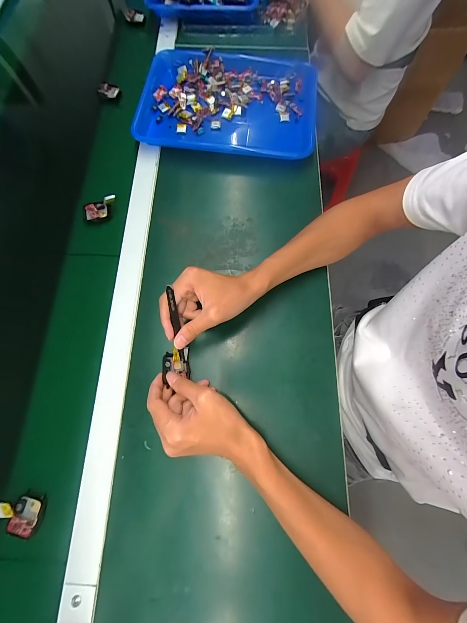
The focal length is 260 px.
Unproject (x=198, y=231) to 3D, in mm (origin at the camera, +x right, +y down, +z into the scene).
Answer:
(-59, -136, 439)

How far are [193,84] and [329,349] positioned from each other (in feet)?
1.91

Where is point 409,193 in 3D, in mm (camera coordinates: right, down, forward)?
(224, -149, 329)

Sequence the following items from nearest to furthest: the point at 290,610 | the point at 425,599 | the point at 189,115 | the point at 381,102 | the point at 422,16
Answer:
the point at 425,599 → the point at 290,610 → the point at 189,115 → the point at 422,16 → the point at 381,102

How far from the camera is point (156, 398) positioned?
305 millimetres

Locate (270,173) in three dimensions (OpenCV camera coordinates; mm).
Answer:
(71, -266, 499)

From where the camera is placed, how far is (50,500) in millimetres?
330

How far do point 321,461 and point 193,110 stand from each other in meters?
0.64

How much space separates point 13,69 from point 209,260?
2366 mm

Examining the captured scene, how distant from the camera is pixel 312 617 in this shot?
0.30 metres

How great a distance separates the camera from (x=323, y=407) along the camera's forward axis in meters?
0.36

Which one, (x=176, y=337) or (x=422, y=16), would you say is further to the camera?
(x=422, y=16)

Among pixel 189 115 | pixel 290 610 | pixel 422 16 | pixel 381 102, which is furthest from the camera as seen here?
pixel 381 102

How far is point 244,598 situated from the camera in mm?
302

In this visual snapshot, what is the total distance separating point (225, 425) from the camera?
289 mm

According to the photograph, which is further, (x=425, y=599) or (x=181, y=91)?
(x=181, y=91)

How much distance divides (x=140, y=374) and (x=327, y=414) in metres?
0.27

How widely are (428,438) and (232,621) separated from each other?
301mm

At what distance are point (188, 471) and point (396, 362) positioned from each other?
12.87 inches

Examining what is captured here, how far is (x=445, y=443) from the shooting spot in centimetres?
26.1

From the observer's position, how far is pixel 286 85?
531 millimetres

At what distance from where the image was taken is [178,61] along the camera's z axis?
53.9cm

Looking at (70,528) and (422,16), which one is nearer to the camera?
(70,528)
